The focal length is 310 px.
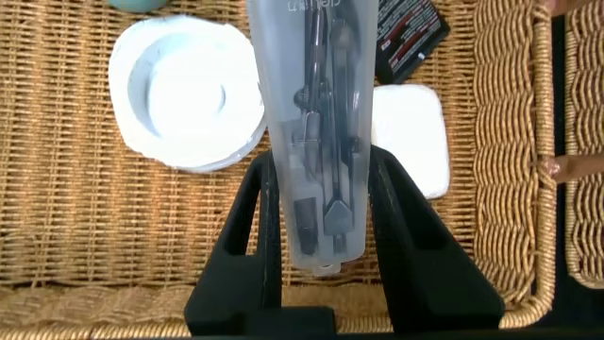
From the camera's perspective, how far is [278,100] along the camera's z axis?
0.10m

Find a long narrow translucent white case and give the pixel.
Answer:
(317,112)

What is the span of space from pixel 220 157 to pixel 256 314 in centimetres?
14.1

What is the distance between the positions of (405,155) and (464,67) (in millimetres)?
104

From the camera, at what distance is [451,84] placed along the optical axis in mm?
251

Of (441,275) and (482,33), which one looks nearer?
(441,275)

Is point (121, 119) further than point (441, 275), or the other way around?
point (121, 119)

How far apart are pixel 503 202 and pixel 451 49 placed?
130 mm

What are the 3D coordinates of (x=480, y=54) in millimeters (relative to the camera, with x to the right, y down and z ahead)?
(149, -92, 243)

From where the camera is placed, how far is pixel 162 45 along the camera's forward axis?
0.647ft

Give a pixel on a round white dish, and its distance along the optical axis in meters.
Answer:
[185,94], 0.206 meters

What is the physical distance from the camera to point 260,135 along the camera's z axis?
0.21 meters

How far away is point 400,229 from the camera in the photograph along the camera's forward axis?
8.5 centimetres

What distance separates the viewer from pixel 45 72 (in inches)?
8.59

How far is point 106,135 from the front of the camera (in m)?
0.22

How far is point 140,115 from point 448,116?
233 millimetres

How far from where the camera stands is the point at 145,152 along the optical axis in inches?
7.52

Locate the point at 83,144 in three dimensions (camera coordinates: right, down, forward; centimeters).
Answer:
(-15.4, -1.8, 21.9)

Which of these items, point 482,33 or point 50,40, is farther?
point 482,33
